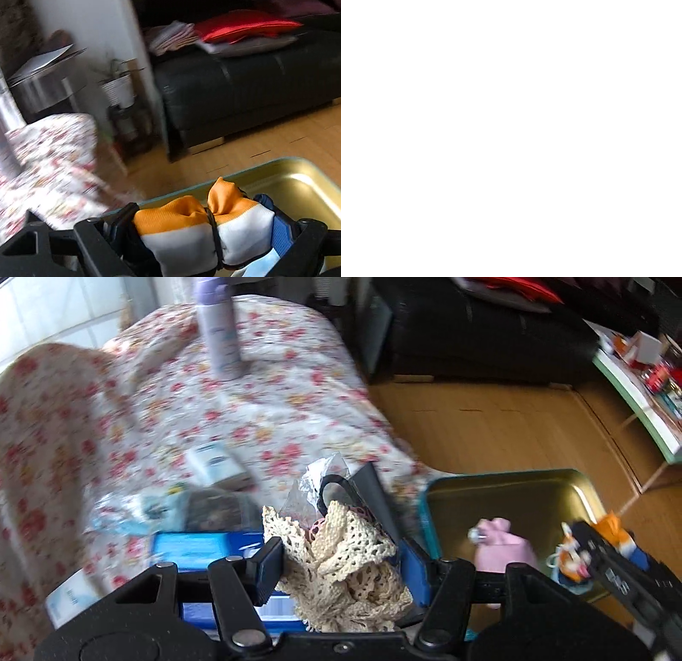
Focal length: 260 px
I need to know which is nearer the camera, the surface at x=258, y=177 or the surface at x=145, y=184.
The surface at x=258, y=177 is in front.
Between the surface at x=258, y=177 and the surface at x=145, y=184, how far is it?
Approximately 762 millimetres.
Nearer to camera: the surface at x=278, y=63, or the surface at x=103, y=142?
I'd say the surface at x=103, y=142.
From where this photo was taken, how far away is the surface at x=189, y=138?
Estimated at 1068 millimetres.
Please estimate how far the surface at x=327, y=41 lies from the surface at x=103, y=142.
About 1020 millimetres apart.
Tell me how far into the scene the surface at x=327, y=41 sits, measured from the camera.
Approximately 972 millimetres.
